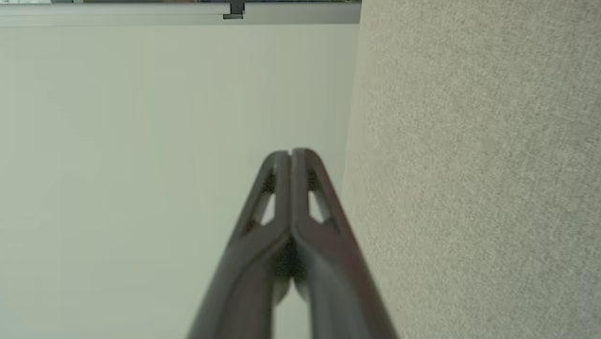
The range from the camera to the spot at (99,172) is 0.931 meters.
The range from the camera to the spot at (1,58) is 0.787 meters.
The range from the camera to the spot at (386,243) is 0.387 meters.
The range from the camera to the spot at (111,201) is 0.971 meters.
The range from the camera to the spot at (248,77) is 0.864 meters.
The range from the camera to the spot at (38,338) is 1.145 meters.
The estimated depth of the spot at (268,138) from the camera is 0.934 meters.
